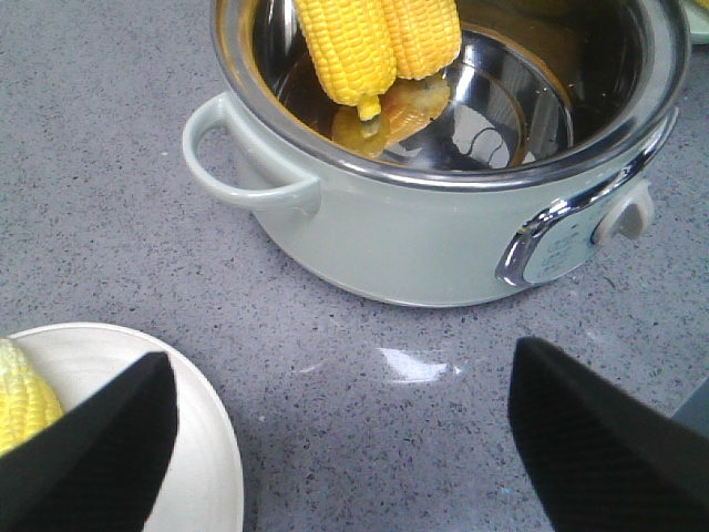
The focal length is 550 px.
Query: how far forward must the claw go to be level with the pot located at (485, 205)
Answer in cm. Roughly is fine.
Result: ~12 centimetres
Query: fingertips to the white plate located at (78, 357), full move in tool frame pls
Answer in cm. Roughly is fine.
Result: left 15 centimetres, down 10 centimetres, forward 16 centimetres
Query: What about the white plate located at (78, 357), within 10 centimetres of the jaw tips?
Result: no
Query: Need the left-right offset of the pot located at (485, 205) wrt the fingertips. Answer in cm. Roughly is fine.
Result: right 6 centimetres
